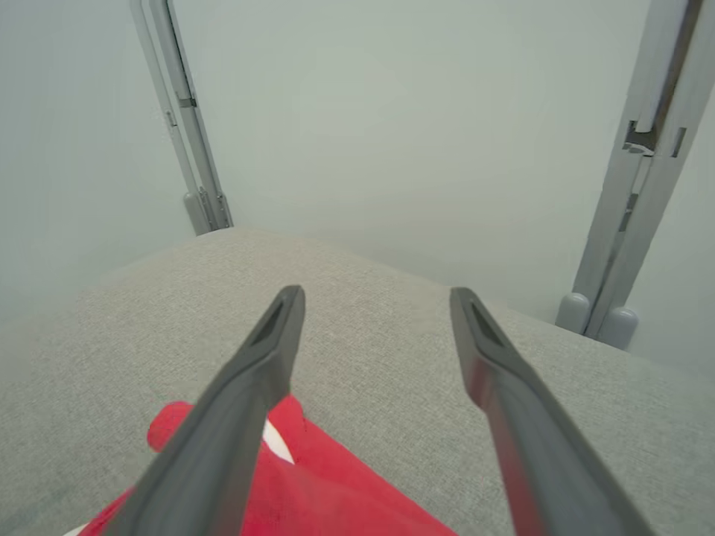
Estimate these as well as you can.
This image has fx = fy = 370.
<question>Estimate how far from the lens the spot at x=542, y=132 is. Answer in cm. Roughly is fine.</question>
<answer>about 51 centimeters</answer>
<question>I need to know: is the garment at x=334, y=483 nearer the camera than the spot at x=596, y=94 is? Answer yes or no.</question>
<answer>yes</answer>
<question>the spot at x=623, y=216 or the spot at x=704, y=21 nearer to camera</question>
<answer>the spot at x=704, y=21</answer>
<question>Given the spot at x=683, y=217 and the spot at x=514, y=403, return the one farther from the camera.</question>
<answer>the spot at x=683, y=217</answer>
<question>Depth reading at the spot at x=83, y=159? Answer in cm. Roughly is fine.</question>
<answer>about 85 centimeters</answer>
